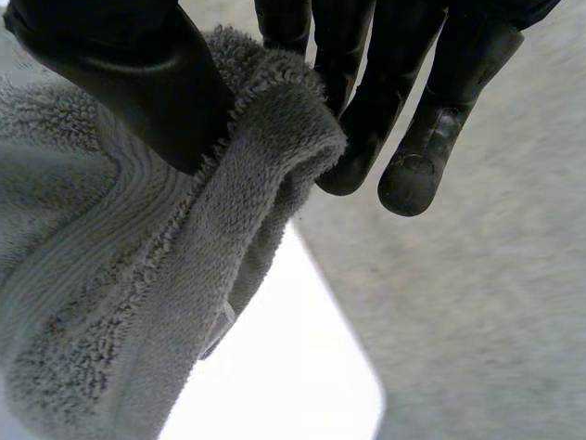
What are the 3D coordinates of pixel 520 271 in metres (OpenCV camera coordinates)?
(0.373, 0.084, 0.597)

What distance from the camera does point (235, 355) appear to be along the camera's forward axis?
1.521 feet

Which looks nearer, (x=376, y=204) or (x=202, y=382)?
(x=202, y=382)

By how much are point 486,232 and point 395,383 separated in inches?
13.65

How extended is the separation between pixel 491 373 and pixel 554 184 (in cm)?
34.1

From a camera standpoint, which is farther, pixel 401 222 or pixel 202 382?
pixel 401 222

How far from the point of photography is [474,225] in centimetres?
61.6

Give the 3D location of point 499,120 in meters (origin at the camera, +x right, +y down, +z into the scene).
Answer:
(0.326, -0.158, 0.573)

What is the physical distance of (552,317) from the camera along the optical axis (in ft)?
1.930

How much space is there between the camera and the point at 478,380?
0.655 meters

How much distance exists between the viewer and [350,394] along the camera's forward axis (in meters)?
0.630

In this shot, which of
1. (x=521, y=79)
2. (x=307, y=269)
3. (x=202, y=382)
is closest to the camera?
(x=202, y=382)

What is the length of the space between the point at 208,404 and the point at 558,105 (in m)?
0.627

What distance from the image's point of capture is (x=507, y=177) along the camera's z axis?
1.910ft

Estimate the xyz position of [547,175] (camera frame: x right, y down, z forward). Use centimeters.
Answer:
(39.1, -6.8, 55.8)

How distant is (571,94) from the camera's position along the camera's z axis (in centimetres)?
52.8

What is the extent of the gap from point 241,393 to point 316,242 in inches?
14.41

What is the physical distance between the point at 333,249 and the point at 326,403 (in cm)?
28.4

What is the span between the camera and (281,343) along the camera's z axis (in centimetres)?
54.5

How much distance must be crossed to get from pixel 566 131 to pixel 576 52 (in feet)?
0.359

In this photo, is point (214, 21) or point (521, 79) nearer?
point (521, 79)

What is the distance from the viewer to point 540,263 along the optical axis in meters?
0.583

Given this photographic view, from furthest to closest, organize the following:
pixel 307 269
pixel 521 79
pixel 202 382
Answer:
pixel 307 269
pixel 521 79
pixel 202 382
